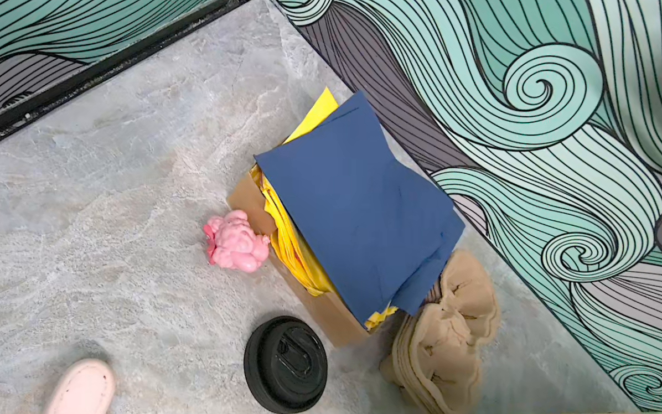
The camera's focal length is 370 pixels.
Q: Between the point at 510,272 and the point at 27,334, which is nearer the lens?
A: point at 27,334
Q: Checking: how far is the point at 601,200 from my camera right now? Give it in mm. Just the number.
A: 676
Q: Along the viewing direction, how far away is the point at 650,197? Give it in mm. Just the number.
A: 651
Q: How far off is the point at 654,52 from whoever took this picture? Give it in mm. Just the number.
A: 558
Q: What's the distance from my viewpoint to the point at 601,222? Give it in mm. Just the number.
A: 694
